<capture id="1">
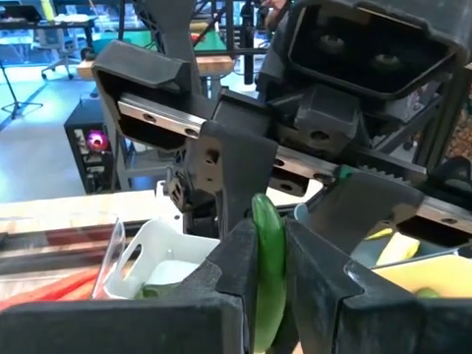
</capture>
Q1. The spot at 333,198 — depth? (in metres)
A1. approx. 0.13 meters

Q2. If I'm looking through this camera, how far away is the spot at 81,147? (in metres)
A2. approx. 1.94 meters

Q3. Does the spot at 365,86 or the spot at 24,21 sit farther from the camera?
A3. the spot at 24,21

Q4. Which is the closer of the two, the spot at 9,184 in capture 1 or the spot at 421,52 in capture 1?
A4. the spot at 421,52 in capture 1

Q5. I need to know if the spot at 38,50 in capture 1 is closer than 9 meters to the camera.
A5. yes

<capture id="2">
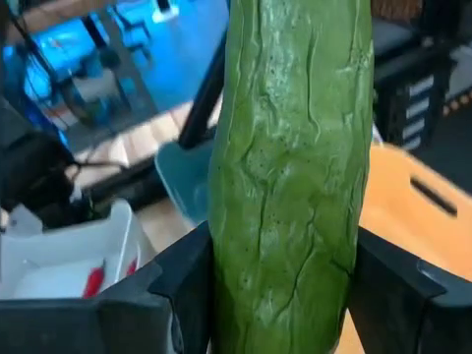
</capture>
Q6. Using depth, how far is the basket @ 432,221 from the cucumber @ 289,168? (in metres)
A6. approx. 0.25 meters

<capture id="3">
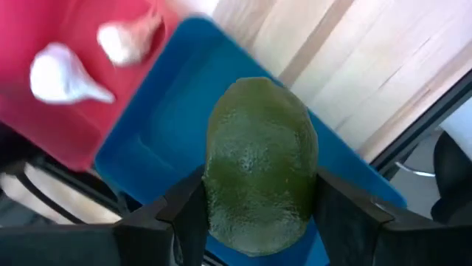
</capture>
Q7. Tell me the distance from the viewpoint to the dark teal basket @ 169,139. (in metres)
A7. approx. 0.29 meters

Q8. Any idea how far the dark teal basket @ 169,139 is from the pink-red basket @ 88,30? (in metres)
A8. approx. 0.15 meters

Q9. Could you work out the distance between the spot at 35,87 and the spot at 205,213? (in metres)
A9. approx. 0.24 meters

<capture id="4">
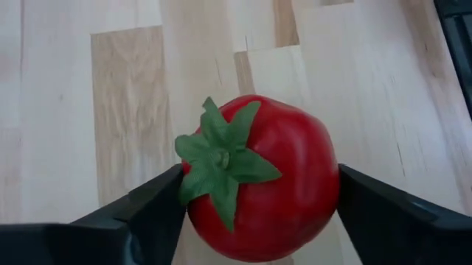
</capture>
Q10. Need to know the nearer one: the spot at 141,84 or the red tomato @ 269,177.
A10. the red tomato @ 269,177

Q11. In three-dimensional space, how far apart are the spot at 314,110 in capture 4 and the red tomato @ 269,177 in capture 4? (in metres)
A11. approx. 0.08 meters

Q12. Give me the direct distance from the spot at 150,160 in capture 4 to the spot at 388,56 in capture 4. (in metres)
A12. approx. 0.17 meters

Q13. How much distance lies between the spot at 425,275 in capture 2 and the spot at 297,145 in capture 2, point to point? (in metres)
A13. approx. 0.04 meters

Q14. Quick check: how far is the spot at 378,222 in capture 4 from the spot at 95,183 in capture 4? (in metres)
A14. approx. 0.14 meters

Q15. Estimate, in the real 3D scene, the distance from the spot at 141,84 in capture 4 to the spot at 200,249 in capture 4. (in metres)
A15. approx. 0.11 meters

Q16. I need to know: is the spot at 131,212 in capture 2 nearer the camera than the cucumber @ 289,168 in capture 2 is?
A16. no

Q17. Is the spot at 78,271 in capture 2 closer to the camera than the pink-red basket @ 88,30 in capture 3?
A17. no

